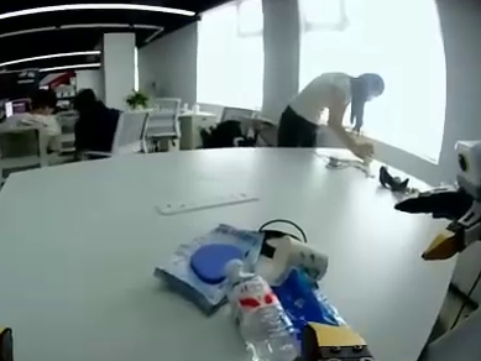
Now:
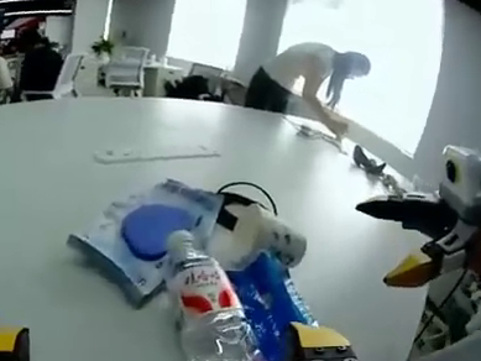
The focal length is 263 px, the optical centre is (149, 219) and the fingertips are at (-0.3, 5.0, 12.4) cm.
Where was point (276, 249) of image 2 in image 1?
[304, 265]
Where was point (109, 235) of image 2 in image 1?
[182, 268]
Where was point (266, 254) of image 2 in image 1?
[296, 269]
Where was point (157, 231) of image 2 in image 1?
[217, 261]
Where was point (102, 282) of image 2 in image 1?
[180, 301]
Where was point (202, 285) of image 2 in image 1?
[253, 291]
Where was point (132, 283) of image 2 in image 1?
[204, 297]
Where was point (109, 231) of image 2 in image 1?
[181, 265]
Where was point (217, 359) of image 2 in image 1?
[267, 341]
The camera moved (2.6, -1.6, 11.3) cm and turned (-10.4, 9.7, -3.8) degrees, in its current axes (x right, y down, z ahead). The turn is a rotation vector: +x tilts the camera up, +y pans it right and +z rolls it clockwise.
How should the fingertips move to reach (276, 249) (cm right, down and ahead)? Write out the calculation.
Match in image 1: (304, 265)
Lens distortion: too large to triangulate
Depth by eye: about 27.6 cm
Right of the camera: about 14.6 cm
Down from the camera: about 3.4 cm
From the fingertips = (right, down, depth) - fingertips = (14.6, 3.4, 27.6) - (-0.3, 5.0, 12.4) = (14.9, -1.6, 15.2) cm
Would closing now pinch that exact spot? no
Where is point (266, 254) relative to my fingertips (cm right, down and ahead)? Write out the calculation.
Match in image 1: (296, 269)
Lens distortion: too large to triangulate
Depth by eye: about 26.0 cm
Right of the camera: about 12.6 cm
Down from the camera: about 3.7 cm
From the fingertips = (right, down, depth) - fingertips = (12.6, 3.7, 26.0) - (-0.3, 5.0, 12.4) = (12.9, -1.3, 13.6) cm
Would closing now pinch that exact spot? no
